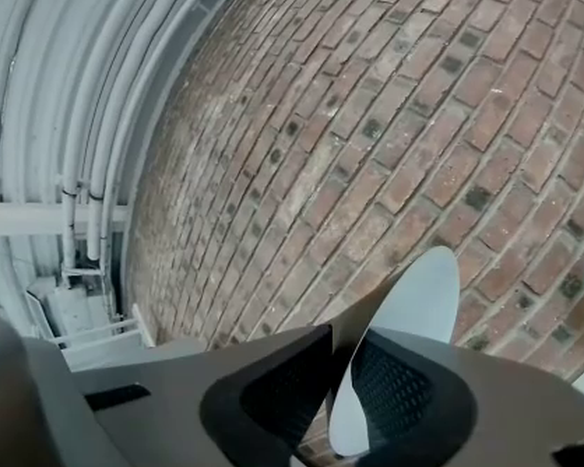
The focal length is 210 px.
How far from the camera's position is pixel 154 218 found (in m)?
1.000

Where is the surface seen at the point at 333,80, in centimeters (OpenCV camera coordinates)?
(7.6, -34.3, 40.2)

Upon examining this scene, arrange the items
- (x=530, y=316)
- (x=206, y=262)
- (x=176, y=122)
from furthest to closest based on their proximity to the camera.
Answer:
(x=176, y=122) > (x=206, y=262) > (x=530, y=316)

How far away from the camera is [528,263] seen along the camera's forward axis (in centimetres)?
20.3

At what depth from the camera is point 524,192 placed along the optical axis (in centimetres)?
20.2

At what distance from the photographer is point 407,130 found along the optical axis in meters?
0.317

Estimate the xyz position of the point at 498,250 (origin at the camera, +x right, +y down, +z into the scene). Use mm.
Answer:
(323, 35, 236)

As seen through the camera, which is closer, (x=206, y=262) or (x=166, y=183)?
(x=206, y=262)

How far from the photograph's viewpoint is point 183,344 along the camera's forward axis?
62.8 cm

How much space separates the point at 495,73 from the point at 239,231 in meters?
0.687

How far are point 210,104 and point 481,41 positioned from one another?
0.818 metres

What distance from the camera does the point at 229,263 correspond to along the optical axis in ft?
2.072

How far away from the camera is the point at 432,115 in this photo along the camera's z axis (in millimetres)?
285

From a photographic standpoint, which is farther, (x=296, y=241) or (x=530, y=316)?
(x=296, y=241)

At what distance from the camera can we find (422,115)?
0.972 ft

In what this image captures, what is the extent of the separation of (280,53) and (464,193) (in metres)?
0.601

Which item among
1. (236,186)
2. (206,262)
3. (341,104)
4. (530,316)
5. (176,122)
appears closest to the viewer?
(530,316)

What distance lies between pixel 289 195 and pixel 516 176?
45.0cm

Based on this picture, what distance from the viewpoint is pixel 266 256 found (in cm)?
54.0

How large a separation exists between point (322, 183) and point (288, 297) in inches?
10.80

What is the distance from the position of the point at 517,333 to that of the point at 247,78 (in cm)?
91.0

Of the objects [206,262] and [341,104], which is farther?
[206,262]

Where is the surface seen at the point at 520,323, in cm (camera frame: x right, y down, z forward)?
(36.6, 16.6, 21.1)
